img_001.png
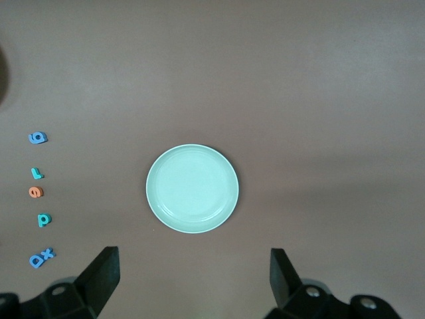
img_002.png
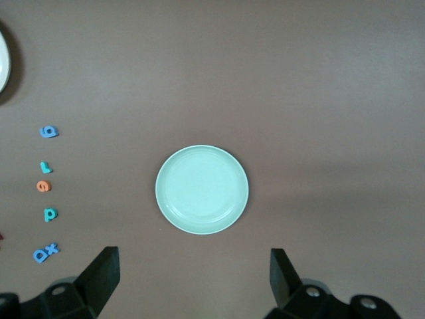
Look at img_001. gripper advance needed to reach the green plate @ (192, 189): 40 cm
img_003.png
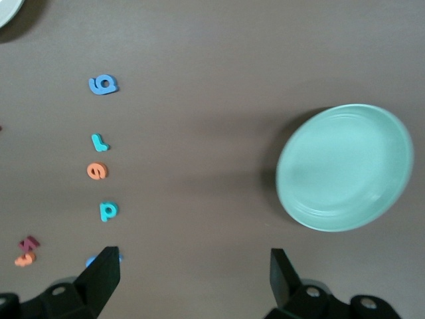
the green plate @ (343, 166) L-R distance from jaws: 21 cm to the right
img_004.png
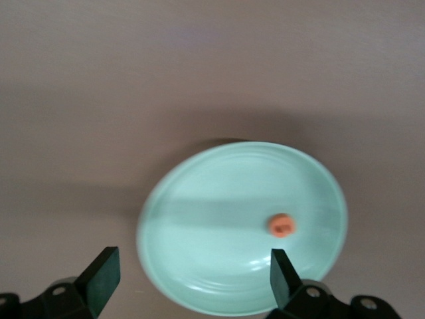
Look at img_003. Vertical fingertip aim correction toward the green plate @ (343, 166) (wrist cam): Up
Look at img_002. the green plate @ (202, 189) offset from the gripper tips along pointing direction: 40 cm
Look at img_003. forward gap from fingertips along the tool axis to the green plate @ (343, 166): 23 cm
